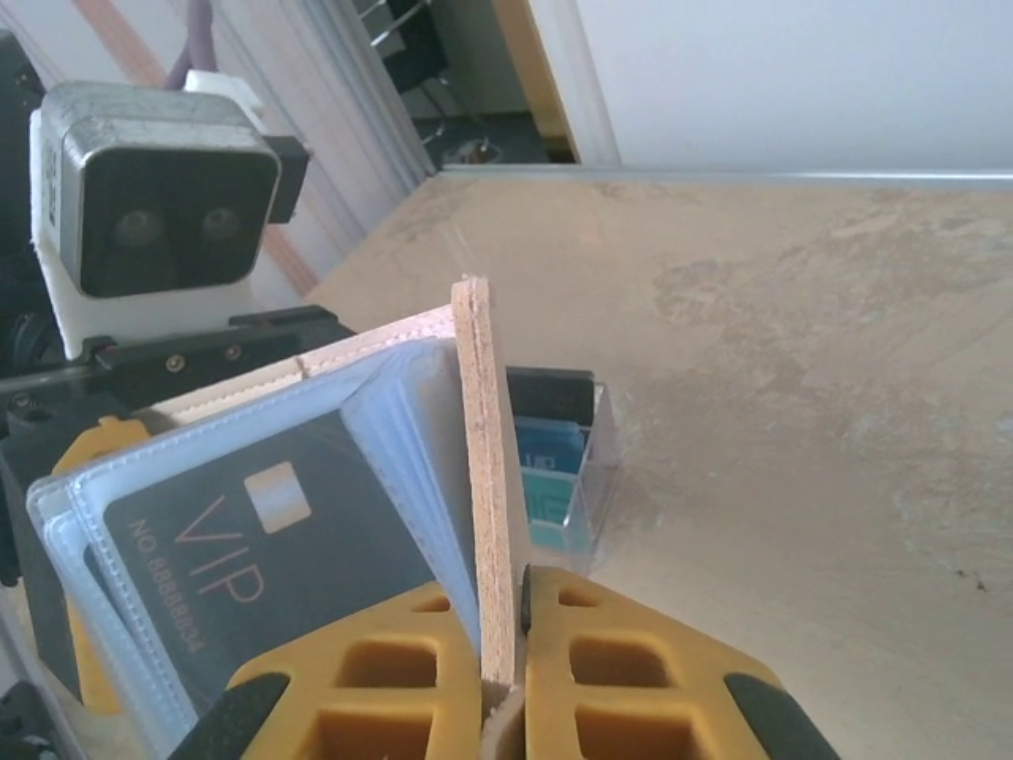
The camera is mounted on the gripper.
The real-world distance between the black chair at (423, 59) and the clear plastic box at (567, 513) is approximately 2825 mm.
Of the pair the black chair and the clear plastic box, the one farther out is the black chair.
